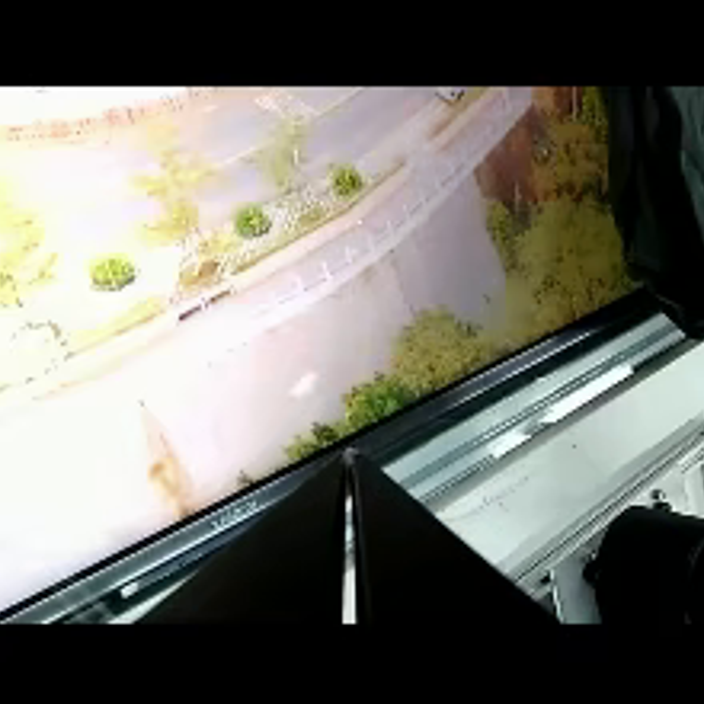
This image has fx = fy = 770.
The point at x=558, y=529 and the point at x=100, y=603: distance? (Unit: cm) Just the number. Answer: 34.1
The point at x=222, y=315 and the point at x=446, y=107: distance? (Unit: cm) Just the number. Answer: 20.7
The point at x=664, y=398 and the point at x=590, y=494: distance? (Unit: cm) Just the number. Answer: 11.9
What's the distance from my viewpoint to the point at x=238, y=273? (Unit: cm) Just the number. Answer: 40.2
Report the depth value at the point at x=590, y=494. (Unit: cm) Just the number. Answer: 58.9
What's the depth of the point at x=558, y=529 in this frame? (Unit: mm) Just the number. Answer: 566
